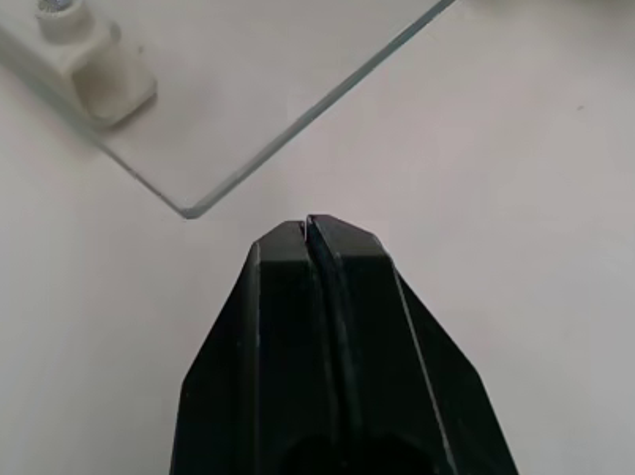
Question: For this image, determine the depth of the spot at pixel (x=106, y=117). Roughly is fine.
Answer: 158 mm

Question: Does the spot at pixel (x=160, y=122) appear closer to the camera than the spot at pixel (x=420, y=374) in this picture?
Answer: no

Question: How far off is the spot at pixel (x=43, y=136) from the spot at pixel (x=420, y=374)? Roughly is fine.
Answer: 139 mm

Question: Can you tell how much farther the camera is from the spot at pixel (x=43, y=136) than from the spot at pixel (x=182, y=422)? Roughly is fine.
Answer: 102 mm

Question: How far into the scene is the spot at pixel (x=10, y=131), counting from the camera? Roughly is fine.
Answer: 168 mm

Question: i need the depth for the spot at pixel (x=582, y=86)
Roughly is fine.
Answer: 163 mm

